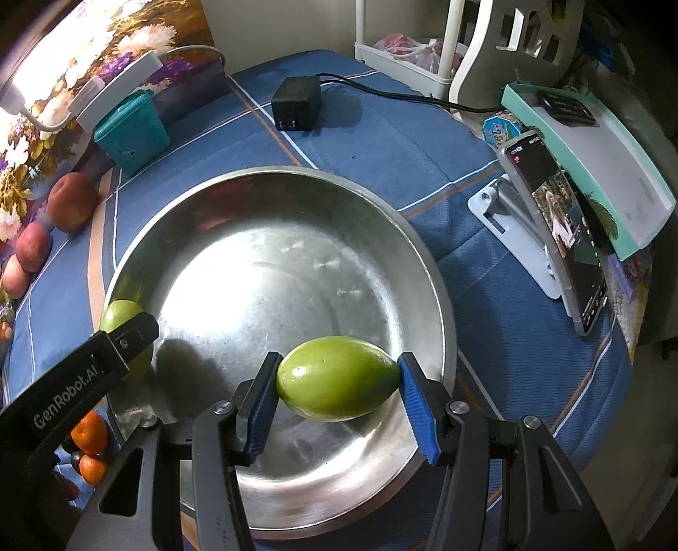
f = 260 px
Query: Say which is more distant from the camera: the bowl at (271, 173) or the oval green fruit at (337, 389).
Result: bowl
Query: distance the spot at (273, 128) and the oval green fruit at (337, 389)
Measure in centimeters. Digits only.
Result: 25.8
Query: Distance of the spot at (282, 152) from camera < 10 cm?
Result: No
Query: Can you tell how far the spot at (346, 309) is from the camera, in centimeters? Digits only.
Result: 16.4
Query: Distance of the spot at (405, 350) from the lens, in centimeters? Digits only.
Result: 14.8
